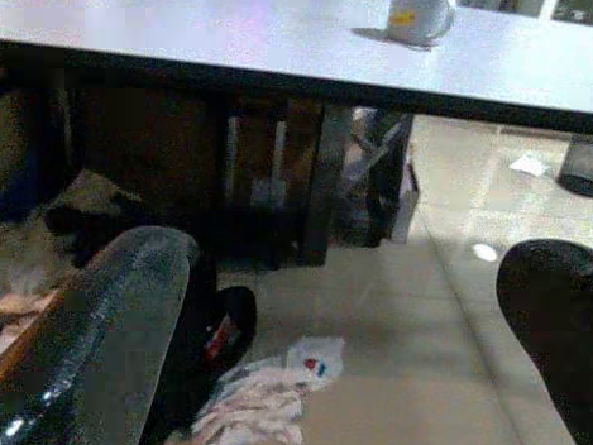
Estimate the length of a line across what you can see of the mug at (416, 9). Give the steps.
Actual size ≈ 7.9 cm
Edge pixels: (390, 4), (453, 18)
Size in the image = sqrt((453 - 390)^2 + (18 - 4)^2) = 65 px
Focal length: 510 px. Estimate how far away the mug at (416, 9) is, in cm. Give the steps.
Distance from the camera = focal length * actual size / size in the image = 510 * 7.9 / 65 = 62.0 cm
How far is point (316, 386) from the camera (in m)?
1.00
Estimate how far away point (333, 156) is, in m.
1.19
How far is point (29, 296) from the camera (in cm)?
79.3
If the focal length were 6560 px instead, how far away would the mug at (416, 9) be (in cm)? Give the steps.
Distance from the camera = focal length * actual size / size in the image = 6560 * 7.9 / 65 = 797.3 cm
